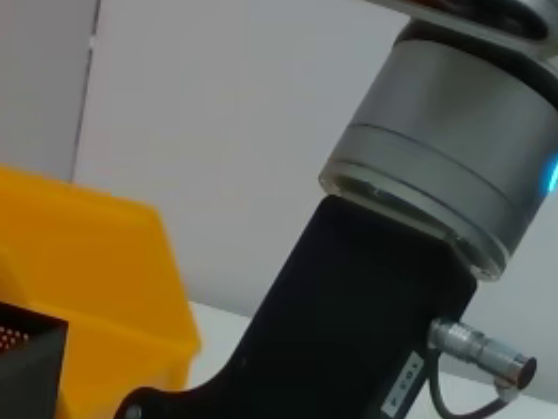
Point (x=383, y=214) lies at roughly thirty-four centimetres from the camera.
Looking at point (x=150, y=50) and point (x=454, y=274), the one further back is point (x=150, y=50).
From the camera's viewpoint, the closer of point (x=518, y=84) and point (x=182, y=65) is point (x=518, y=84).
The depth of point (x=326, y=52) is ninety centimetres.
